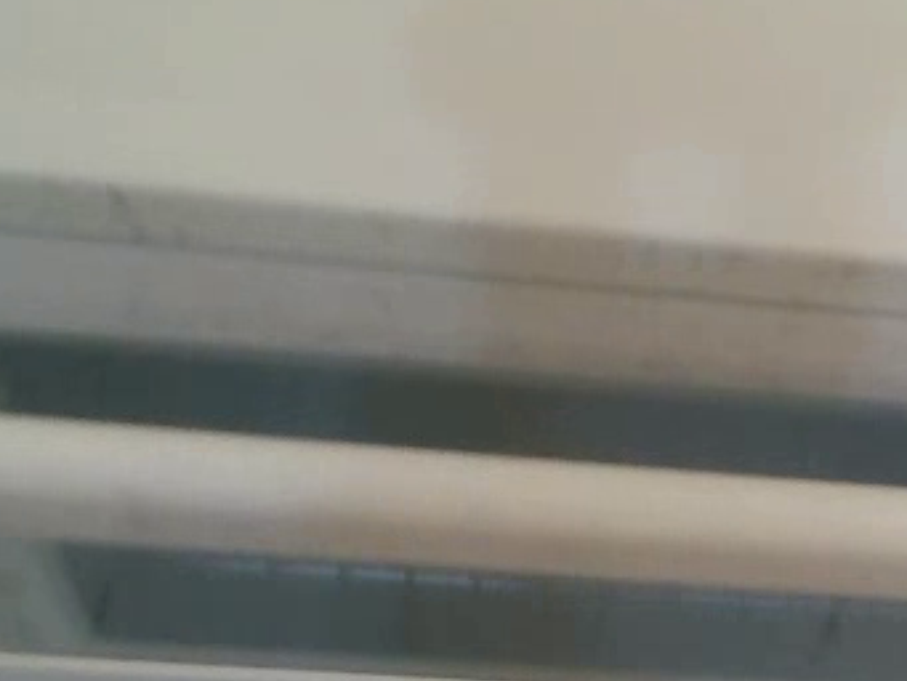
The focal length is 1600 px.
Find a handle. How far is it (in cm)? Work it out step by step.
Location: (618, 525)
Edge pixels: (628, 580), (637, 469)
Apparent size = sqrt((637 - 628)**2 + (580 - 469)**2) = 111 px
True size ~ 2.1 cm
Depth = focal length * true size / apparent size = 1600 * 2.1 / 111 = 30.3 cm
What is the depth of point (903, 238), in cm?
31.3
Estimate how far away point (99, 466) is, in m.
0.283
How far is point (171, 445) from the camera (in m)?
0.287
